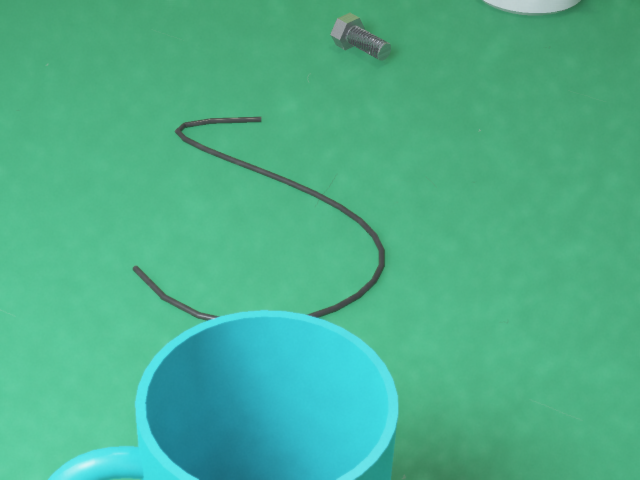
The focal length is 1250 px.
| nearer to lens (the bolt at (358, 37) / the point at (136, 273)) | The point at (136, 273) |
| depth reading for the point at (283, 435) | 45.9 centimetres |
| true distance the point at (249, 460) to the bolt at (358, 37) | 35.3 centimetres |
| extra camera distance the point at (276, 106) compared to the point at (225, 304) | 13.1 centimetres |
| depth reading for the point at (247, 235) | 62.1 centimetres |
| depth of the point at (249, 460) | 46.7 centimetres |
